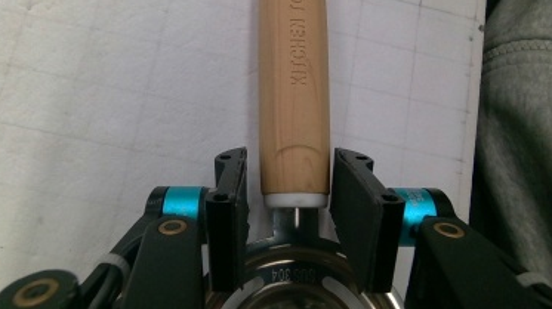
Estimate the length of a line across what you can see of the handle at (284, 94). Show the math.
Physical span ≈ 2.0 cm
Opposite edges: (260, 95), (328, 94)
Span in the image = √((328 − 260)² + (95 − 94)²) = 68 px
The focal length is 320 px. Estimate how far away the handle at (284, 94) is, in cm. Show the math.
Distance from the camera = focal length × physical span / span in the image = 320 × 2.0 / 68 = 9.4 cm
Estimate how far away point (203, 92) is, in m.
0.114
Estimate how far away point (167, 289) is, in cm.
5.0
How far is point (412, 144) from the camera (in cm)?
11.9
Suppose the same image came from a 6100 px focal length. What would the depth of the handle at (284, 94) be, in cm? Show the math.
Distance from the camera = focal length × physical span / span in the image = 6100 × 2.0 / 68 = 179.4 cm
